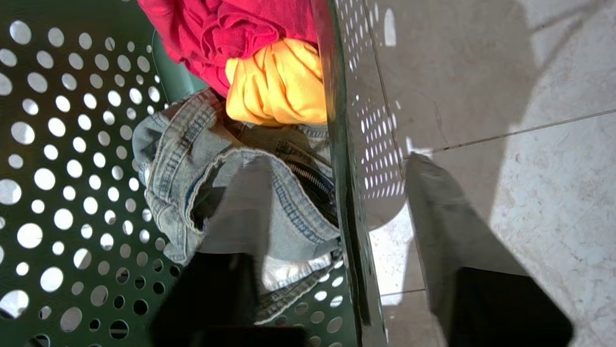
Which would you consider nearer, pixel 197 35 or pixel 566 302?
pixel 197 35

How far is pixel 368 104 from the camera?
43.2 cm

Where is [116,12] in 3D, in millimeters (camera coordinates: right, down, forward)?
(-190, -159, 329)

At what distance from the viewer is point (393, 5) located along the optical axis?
39.6cm

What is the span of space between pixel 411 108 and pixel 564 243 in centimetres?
27.7

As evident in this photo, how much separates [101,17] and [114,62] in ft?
0.136

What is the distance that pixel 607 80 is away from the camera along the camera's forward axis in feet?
1.246

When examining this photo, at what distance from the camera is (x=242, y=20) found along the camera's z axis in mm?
291

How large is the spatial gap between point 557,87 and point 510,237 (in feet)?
0.654

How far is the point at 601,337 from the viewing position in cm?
46.5

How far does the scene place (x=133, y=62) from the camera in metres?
0.343

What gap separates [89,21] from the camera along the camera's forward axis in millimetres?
303

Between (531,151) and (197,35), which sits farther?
(531,151)

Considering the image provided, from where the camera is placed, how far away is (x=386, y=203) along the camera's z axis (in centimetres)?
45.7

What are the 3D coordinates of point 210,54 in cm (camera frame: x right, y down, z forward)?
(-9.1, -11.1, 31.0)

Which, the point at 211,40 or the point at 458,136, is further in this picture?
the point at 458,136

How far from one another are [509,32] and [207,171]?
37.3 centimetres

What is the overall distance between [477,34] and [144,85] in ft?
1.247

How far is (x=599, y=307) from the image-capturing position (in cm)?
45.3

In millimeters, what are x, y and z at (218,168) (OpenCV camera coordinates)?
(-82, -5, 304)
